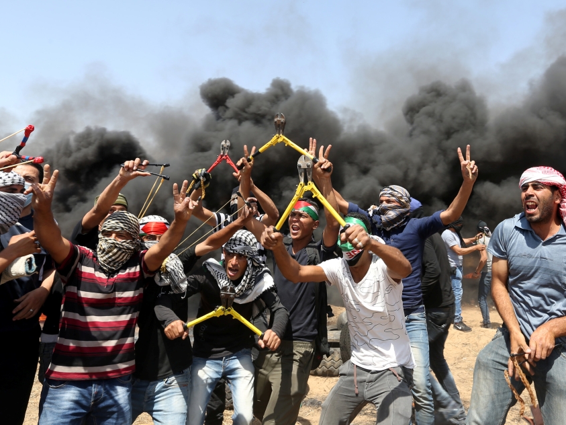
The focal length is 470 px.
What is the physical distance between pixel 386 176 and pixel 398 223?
10905 millimetres

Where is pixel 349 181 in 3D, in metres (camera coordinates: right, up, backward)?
(2.11, 0.99, -15.03)

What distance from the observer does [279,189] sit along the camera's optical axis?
1472 cm

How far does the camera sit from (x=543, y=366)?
2.91 meters

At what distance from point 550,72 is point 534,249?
14966 mm

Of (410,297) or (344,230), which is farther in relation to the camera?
(410,297)

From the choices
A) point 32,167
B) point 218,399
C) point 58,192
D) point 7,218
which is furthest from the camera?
point 58,192

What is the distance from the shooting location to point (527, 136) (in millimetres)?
14573

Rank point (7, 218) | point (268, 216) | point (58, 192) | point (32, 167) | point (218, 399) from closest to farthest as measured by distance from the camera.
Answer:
point (7, 218) → point (32, 167) → point (218, 399) → point (268, 216) → point (58, 192)

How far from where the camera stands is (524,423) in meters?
4.85

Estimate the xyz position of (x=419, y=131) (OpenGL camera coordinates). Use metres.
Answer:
(4.57, 2.70, -15.77)

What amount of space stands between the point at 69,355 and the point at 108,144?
12761 mm

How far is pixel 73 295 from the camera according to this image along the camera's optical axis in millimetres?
2754

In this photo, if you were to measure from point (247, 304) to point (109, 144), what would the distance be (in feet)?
40.0

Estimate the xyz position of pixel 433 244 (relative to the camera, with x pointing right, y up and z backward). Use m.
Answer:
(1.57, -0.33, -4.94)

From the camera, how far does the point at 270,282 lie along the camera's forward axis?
3729mm

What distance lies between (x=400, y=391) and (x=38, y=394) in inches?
191

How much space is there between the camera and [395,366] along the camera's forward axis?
122 inches

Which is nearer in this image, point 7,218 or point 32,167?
point 7,218

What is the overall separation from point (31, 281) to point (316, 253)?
2.18 m

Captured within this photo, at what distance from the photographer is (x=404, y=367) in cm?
316

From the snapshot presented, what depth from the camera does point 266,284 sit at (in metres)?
3.71

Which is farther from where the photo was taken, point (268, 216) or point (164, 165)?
point (268, 216)
